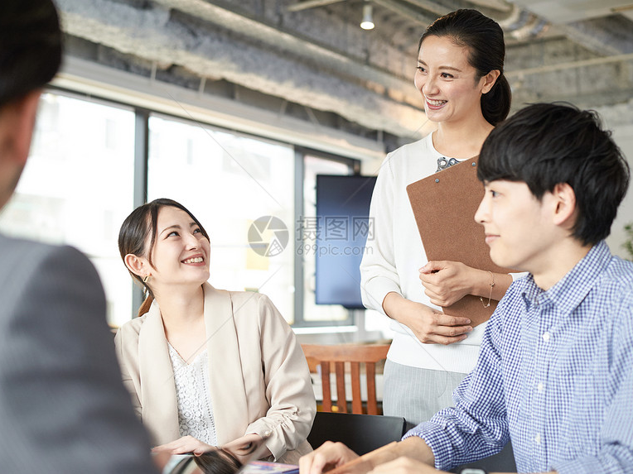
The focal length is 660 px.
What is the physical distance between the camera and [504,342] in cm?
104

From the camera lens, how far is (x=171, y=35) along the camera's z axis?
11.5ft

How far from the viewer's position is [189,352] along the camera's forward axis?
5.50 feet

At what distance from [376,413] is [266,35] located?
2507 millimetres

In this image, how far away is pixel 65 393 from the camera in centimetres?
35

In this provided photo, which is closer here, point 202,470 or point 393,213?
point 202,470

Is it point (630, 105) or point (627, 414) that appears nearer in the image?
point (627, 414)

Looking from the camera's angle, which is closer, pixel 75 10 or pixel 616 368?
pixel 616 368

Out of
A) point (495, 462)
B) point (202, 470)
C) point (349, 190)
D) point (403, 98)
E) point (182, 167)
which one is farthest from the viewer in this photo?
point (403, 98)

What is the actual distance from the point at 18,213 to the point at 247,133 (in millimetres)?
1699

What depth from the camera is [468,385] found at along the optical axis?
1103mm

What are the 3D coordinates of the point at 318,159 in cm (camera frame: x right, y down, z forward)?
(1, -34, 291)

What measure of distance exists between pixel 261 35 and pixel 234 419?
116 inches

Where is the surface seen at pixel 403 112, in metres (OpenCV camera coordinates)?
(0.73, -1.04, 5.55)

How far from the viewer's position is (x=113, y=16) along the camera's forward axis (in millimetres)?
3184

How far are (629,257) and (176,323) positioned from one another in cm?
568

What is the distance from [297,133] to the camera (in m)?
3.29

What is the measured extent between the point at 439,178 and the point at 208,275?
71cm

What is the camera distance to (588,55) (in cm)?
593

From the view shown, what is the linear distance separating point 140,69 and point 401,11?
1670mm

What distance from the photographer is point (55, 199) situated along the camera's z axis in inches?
131

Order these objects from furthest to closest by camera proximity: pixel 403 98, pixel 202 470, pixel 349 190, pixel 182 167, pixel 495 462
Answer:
pixel 403 98
pixel 349 190
pixel 182 167
pixel 495 462
pixel 202 470

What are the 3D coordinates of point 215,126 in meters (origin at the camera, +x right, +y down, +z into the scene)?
(-0.29, -0.32, 1.90)
